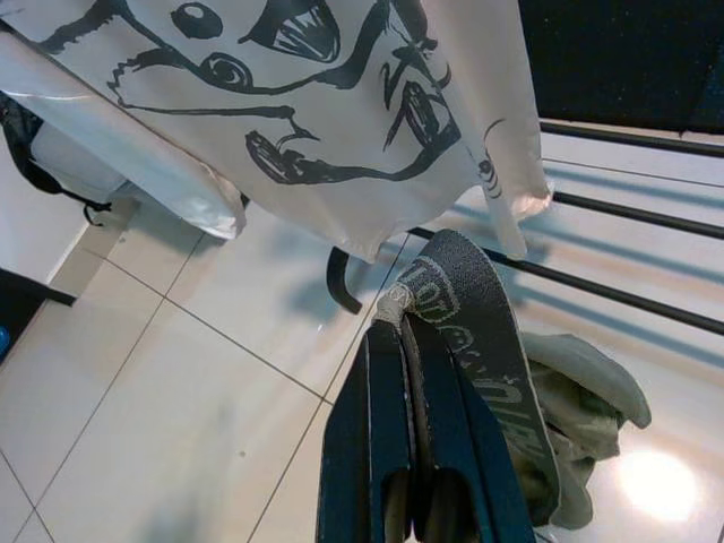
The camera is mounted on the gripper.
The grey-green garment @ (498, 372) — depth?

About 12 centimetres.

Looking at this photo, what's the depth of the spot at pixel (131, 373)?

About 110 centimetres.

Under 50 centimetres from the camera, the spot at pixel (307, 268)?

No.

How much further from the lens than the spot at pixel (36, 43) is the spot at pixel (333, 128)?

About 11 centimetres.

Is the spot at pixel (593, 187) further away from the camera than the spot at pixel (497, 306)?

Yes.

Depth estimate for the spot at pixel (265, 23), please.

About 34 centimetres.

